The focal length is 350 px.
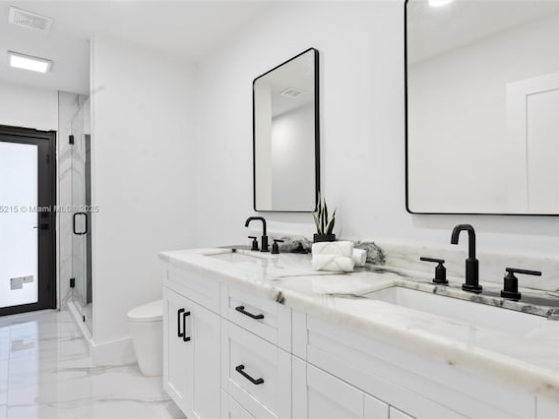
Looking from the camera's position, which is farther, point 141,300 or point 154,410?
point 141,300

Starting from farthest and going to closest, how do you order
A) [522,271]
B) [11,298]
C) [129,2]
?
[11,298] → [129,2] → [522,271]

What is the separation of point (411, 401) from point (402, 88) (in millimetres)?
1236

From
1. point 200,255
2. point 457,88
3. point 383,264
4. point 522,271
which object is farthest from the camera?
point 200,255

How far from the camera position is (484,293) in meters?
1.07

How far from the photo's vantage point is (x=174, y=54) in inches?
115

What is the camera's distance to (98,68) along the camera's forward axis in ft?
8.51

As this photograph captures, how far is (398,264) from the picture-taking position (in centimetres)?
150

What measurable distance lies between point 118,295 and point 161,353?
1.98ft

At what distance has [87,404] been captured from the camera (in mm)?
2045

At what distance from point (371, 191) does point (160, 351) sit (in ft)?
5.80

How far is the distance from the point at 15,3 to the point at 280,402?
2.70m

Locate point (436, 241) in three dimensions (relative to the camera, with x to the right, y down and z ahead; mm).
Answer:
(619, 126, 1383)

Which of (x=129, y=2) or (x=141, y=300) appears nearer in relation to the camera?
(x=129, y=2)

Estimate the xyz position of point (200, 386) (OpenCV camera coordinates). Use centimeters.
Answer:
(-36, 80, 160)

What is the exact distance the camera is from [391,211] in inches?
61.4

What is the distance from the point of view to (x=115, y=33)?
8.45 ft

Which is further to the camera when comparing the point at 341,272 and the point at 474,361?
the point at 341,272

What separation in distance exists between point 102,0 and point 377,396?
2567mm

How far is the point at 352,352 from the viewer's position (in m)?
0.87

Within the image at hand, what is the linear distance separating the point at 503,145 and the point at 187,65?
2.62 metres

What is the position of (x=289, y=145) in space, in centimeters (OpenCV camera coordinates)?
(6, -38, 210)

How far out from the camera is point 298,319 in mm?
1032
